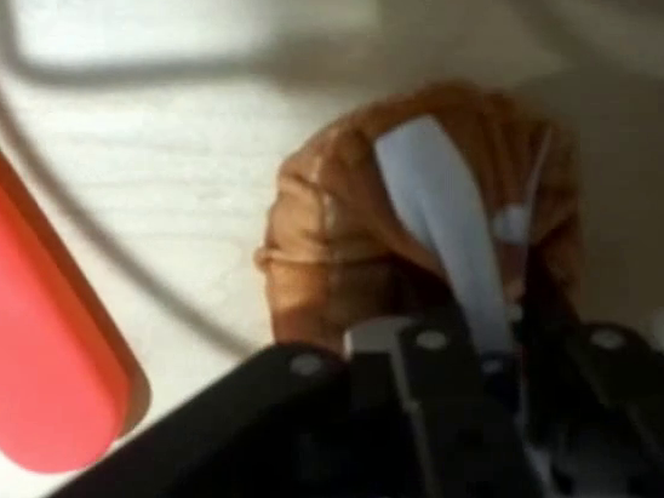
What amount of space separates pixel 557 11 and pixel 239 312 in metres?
0.10

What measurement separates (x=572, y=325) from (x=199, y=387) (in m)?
0.12

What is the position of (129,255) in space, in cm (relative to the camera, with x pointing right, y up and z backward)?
(-4.9, -0.1, -21.5)

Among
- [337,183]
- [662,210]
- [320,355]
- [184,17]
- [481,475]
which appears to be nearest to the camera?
[481,475]

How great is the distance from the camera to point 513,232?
6.23 inches

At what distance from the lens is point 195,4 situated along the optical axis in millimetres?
193

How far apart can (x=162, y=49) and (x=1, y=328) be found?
0.242 ft

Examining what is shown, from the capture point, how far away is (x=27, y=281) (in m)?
0.20

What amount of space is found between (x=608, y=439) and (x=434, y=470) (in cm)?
3.8

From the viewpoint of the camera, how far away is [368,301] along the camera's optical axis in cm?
16.4

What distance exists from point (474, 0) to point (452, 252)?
7.3cm

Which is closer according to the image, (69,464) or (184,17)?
(184,17)

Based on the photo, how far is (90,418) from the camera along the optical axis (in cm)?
21.3

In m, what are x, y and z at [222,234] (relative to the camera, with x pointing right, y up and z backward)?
(-0.027, 0.004, -0.214)

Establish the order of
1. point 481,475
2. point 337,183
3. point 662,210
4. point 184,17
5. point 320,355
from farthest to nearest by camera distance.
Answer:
point 662,210 > point 184,17 > point 337,183 > point 320,355 > point 481,475

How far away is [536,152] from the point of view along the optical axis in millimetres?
163

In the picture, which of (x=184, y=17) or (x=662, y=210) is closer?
(x=184, y=17)

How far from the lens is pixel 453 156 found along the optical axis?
0.15 m

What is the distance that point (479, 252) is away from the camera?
148 mm

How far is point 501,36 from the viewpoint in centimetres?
19.8

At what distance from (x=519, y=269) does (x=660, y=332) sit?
1.29 inches

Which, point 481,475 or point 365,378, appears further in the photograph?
point 365,378

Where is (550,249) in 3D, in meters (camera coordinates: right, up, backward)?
(0.040, 0.000, -0.166)
